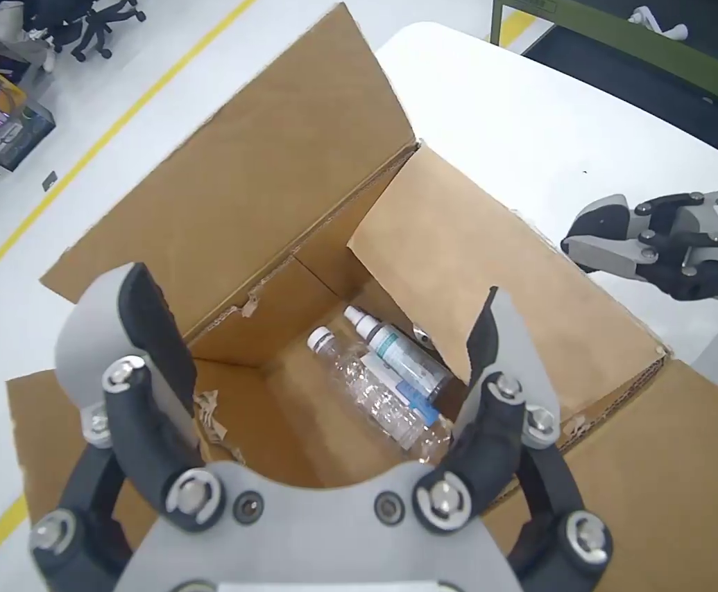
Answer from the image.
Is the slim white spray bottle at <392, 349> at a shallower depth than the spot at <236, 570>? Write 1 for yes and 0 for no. 0
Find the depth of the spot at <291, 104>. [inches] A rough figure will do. Maybe 9 inches.
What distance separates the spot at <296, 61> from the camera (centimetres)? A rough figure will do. The depth is 21 centimetres.
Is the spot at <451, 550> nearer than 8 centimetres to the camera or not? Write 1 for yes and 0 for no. 1
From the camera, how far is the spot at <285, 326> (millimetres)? I'd estimate 394 millimetres.
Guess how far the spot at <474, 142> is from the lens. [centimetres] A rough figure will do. Around 46 centimetres.
